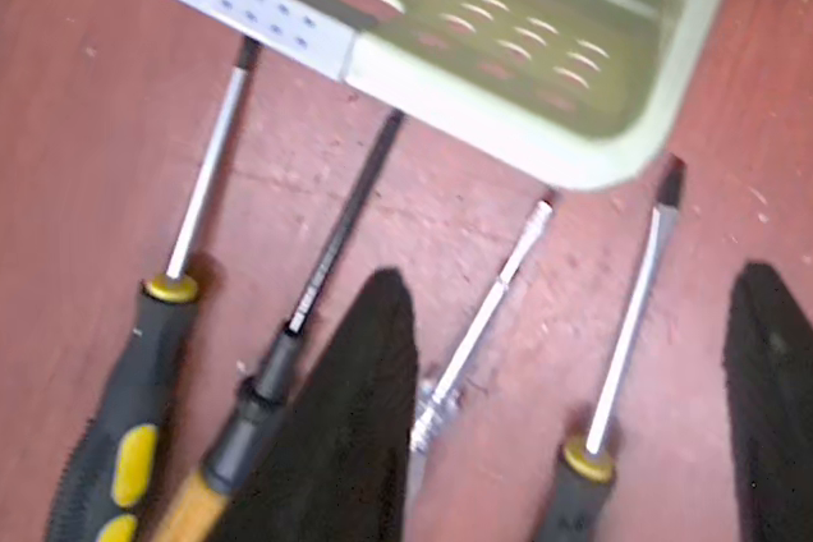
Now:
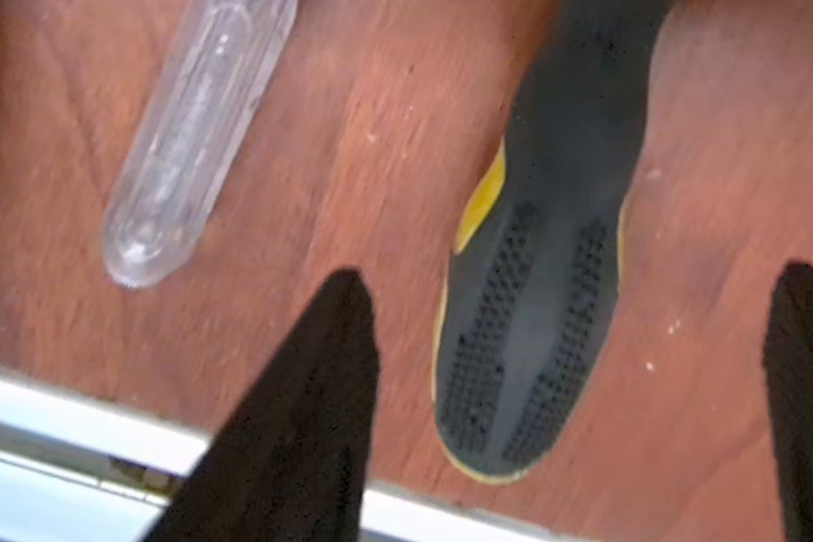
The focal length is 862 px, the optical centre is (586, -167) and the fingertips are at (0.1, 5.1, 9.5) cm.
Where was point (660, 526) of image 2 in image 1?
out of view
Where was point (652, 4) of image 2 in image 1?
[596, 505]
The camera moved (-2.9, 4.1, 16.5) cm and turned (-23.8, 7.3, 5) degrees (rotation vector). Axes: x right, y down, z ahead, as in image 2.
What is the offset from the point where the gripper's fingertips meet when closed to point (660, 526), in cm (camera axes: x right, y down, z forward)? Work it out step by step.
In image 1: out of view, so can't triangulate
Depth by eye: about 16.2 cm
Right of the camera: about 1.4 cm
Down from the camera: about 12.2 cm
From the fingertips = (right, down, depth) - fingertips = (1.4, 12.2, 16.2) - (0.1, 5.1, 9.5) = (1.3, 7.1, 6.7) cm
If I closed now, would that point be between the fingertips? no
